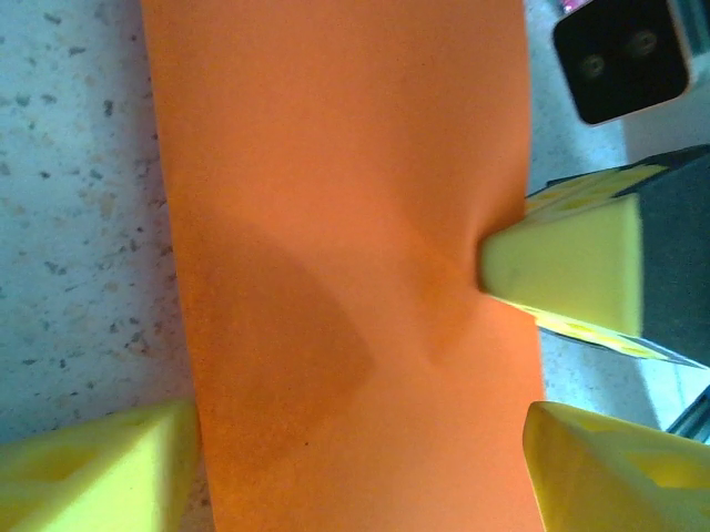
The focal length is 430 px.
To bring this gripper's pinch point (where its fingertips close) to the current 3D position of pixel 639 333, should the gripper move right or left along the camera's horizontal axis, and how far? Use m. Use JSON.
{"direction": "right", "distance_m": 0.066}

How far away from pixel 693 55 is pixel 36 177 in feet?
0.622

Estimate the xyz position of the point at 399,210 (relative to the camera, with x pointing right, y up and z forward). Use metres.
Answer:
(0.015, 0.018, 0.143)

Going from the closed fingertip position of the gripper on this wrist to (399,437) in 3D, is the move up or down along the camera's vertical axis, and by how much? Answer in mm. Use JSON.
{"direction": "down", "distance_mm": 21}

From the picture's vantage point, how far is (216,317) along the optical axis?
110 mm

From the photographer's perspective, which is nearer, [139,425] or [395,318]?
[139,425]

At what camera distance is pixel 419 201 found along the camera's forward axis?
0.477 ft

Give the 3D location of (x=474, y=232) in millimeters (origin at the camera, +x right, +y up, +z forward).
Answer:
(41, 12, 150)

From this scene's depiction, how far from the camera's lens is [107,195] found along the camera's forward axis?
10.3cm

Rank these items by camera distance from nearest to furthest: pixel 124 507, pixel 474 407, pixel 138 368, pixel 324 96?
pixel 124 507 < pixel 138 368 < pixel 324 96 < pixel 474 407

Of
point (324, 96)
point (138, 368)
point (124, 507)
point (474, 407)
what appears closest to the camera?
point (124, 507)

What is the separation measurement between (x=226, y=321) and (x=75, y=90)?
0.066 metres

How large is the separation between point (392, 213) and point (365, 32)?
59 mm

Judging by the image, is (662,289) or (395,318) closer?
(662,289)

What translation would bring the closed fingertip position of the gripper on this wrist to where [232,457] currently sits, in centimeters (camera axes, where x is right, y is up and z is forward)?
(-3.3, -1.5, 1.7)

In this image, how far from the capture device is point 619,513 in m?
0.061

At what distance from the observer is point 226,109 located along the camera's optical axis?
11.5 centimetres

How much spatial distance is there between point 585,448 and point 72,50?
13.7 centimetres

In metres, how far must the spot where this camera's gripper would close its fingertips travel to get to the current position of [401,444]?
0.053

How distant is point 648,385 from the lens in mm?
358

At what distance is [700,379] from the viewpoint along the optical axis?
1.580ft

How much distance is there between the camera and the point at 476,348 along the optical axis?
0.155m

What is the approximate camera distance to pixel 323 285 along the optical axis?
0.127 meters

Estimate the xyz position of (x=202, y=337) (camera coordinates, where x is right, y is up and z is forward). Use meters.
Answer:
(-0.038, -0.018, 0.108)

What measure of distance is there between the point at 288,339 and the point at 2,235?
2.69 inches

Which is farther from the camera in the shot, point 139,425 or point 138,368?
point 138,368

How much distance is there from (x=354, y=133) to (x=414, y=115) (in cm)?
2.4
